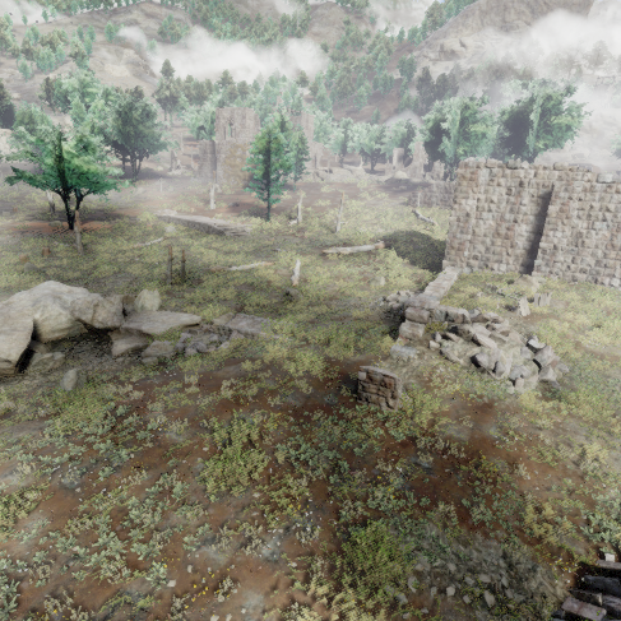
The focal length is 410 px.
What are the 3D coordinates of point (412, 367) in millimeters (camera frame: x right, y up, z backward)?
(3598, -2034, -14103)

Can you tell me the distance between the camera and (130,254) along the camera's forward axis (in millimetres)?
33639

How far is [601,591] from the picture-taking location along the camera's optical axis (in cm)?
768

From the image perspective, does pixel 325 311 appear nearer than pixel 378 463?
No

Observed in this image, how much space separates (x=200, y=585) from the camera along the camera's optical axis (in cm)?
768

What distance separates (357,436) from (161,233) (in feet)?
118

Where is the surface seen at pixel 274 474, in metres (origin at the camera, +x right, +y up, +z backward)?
(-0.89, -4.17, -10.18)

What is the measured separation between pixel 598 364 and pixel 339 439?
11001mm

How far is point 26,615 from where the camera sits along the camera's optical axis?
7.16 meters

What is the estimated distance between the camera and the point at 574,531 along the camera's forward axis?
889cm

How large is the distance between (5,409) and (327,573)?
422 inches

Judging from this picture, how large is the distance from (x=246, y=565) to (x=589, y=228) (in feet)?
76.1

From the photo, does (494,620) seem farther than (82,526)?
No

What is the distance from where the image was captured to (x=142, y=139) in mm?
70287

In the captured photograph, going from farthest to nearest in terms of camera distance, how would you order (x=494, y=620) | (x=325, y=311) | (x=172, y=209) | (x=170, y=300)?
1. (x=172, y=209)
2. (x=170, y=300)
3. (x=325, y=311)
4. (x=494, y=620)

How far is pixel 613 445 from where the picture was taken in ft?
37.3

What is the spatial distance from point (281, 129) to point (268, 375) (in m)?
51.0

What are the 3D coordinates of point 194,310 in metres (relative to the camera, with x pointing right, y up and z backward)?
(-5.88, -0.04, -21.10)

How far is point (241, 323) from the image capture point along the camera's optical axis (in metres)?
18.4

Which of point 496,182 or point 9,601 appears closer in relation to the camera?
point 9,601

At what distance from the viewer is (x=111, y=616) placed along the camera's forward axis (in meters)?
7.05

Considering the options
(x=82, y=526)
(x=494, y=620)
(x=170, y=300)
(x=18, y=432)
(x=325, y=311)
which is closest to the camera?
(x=494, y=620)

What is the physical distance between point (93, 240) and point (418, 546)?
38741 millimetres
